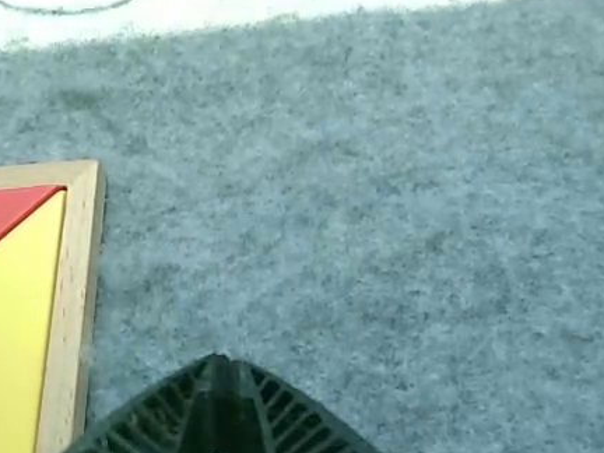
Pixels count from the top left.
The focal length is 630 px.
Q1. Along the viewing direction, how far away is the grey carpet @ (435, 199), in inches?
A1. It's 7.6 inches away.

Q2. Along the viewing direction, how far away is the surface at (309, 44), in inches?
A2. It's 8.9 inches away.

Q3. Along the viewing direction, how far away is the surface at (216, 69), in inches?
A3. It's 8.8 inches away.

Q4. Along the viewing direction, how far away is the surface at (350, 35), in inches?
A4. It's 9.0 inches away.

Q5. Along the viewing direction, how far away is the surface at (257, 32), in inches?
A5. It's 9.1 inches away.

